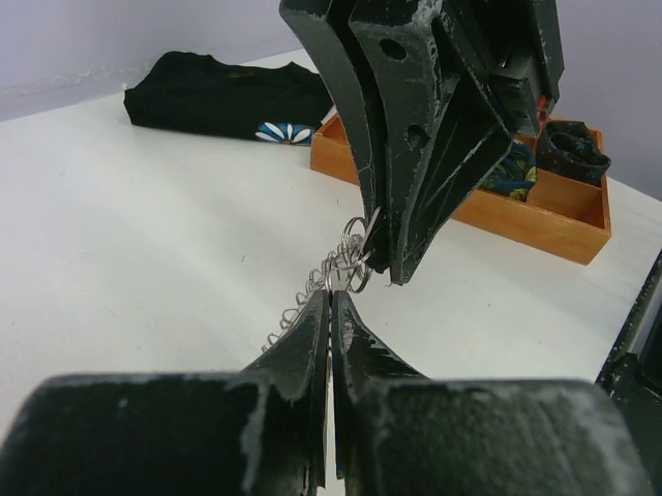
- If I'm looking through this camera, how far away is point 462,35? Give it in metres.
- 0.104 m
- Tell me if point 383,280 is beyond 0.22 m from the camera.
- yes
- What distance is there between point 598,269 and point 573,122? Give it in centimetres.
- 20.2 cm
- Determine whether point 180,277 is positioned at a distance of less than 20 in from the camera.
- yes
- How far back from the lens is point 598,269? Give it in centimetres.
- 44.4 cm
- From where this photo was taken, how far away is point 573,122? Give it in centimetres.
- 52.0 cm
